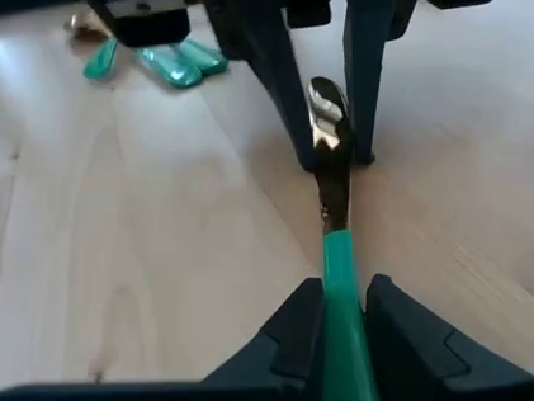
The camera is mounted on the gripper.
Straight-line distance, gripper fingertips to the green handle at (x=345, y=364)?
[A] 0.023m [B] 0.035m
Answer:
[A] 0.023m
